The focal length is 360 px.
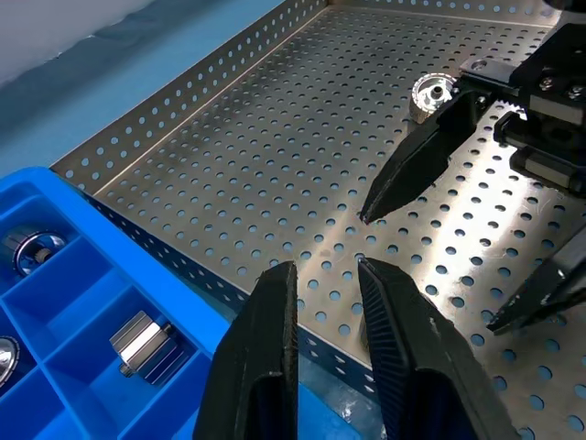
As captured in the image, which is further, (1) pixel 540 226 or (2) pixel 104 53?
(2) pixel 104 53

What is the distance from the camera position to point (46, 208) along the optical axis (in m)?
0.236

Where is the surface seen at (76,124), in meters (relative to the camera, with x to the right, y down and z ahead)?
(-0.231, -0.105, 0.380)

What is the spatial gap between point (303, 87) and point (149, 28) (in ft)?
0.927

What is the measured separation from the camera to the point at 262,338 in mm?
69

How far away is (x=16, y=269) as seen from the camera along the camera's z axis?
0.702ft

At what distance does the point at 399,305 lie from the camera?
0.244ft

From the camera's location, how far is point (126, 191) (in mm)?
312

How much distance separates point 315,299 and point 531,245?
0.442 ft

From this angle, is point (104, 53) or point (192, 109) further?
point (104, 53)

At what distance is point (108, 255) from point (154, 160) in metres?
0.179

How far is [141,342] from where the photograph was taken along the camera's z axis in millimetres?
165

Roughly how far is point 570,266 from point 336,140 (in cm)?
21.2

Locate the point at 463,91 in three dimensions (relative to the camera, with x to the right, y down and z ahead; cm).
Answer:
(6.9, -5.4, 14.8)

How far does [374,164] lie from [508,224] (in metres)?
0.101

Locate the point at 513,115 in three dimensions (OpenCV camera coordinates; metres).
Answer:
(0.090, -0.044, 0.148)

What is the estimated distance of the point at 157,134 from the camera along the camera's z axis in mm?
345

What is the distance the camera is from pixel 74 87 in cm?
42.2

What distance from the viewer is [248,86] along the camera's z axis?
0.385 m

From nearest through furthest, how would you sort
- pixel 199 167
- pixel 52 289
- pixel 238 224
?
pixel 52 289 → pixel 238 224 → pixel 199 167

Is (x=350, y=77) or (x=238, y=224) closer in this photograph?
(x=238, y=224)

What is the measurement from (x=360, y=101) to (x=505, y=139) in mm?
202

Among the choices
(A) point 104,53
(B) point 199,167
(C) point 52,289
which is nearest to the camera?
(C) point 52,289
